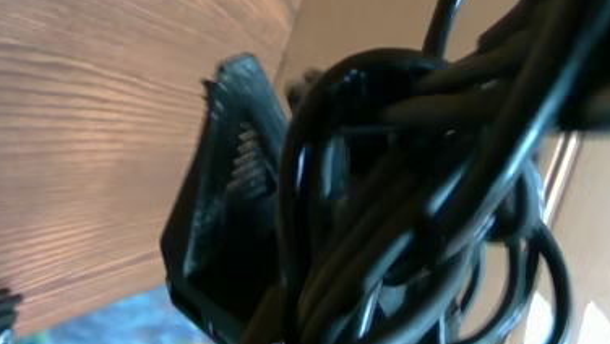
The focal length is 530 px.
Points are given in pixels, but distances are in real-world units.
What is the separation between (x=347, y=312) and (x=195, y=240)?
10.3 cm

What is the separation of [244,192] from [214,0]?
1.497 feet

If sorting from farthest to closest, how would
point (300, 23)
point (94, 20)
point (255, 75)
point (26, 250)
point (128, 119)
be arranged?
1. point (300, 23)
2. point (128, 119)
3. point (26, 250)
4. point (94, 20)
5. point (255, 75)

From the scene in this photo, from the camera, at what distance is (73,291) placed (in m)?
0.561

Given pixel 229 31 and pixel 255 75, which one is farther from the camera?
pixel 229 31

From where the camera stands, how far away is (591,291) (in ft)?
2.239

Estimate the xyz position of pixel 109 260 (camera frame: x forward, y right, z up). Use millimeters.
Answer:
(597, -213, -95)

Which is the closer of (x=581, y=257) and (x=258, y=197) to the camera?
(x=258, y=197)

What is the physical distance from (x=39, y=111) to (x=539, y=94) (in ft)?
1.417

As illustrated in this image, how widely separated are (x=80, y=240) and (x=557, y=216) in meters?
0.581

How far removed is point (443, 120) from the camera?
96 mm

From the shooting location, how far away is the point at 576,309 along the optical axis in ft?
2.260

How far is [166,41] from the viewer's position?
541mm

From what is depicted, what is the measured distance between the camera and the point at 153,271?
69.9 cm

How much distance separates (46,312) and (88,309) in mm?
67

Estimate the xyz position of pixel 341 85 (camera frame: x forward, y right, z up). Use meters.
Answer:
(0.113, 0.008, 0.019)

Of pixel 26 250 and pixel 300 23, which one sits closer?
pixel 26 250

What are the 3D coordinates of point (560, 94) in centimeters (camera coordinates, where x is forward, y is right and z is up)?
(7.5, 3.8, 1.1)

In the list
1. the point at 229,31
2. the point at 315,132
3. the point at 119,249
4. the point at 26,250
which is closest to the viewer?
the point at 315,132

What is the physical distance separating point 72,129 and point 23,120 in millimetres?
52

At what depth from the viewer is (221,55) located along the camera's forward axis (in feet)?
2.133

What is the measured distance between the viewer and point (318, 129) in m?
0.113

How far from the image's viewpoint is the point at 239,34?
2.205 feet
